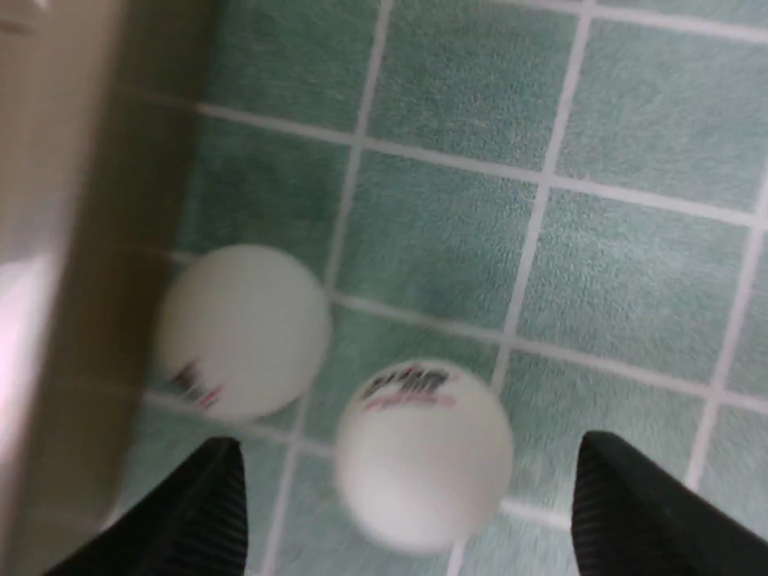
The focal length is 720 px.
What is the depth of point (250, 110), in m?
0.19
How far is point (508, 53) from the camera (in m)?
0.18
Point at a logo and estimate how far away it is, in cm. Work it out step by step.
Location: (198, 393)
Edges: (179, 371), (216, 402)
Span in pixels = sqrt((216 - 179)^2 + (402 - 371)^2) = 48 px
True span ≈ 1.0 cm
Distance = focal length * true span / span in pixels = 720 * 1.0 / 48 = 15.0 cm
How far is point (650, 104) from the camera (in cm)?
16.9
